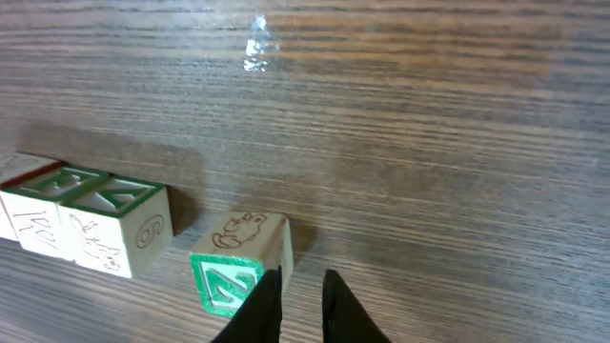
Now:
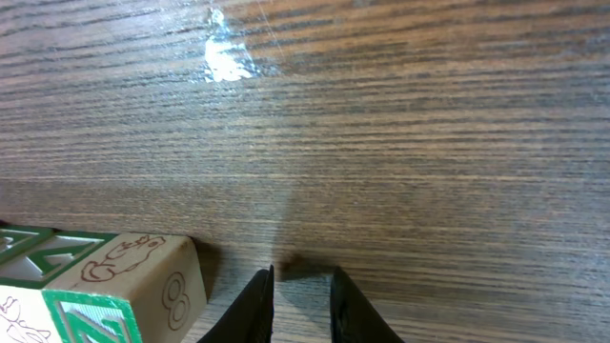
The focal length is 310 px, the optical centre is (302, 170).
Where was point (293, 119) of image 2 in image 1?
[308, 107]
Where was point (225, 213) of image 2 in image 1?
[246, 172]
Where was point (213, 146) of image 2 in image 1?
[244, 119]
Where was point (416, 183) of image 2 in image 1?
[394, 164]
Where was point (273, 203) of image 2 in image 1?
[284, 168]
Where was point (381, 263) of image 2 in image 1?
[361, 220]
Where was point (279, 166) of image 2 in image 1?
[293, 140]
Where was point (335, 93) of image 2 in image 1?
[343, 92]
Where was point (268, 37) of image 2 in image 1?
[297, 43]
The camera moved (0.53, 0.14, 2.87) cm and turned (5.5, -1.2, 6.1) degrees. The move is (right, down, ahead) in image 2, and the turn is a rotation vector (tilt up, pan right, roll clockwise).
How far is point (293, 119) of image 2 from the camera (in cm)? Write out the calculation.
Match in image 1: (308, 107)
Lens distortion: small
Corrected for the turn = (308, 107) rotated by (-5.5, 1.2, -6.1) degrees = (309, 137)
Shift in y = 137 - 119 = 18 px
Pixels from centre = 137 - 170 = -33 px
Depth = (focal length · move down - pixels from centre · move ahead) / shift = (310 · 0.14 - (-33) · 2.87) / 18 = (43.4 - (-94.71)) / 18 = 138.11 / 18 = 7.7 cm
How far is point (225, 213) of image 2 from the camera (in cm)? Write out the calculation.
Match in image 1: (246, 172)
Lens distortion: small
Corrected for the turn = (246, 172) rotated by (-5.5, 1.2, -6.1) degrees = (254, 207)
Shift in x = 254 - 225 = 29 px
Pixels from centre = 254 - 302 = -48 px
Depth = (focal length · move right - pixels from centre · move ahead) / shift = (310 · 0.53 - (-48) · 2.87) / 29 = (164.3 - (-137.76)) / 29 = 302.06 / 29 = 10.4 cm
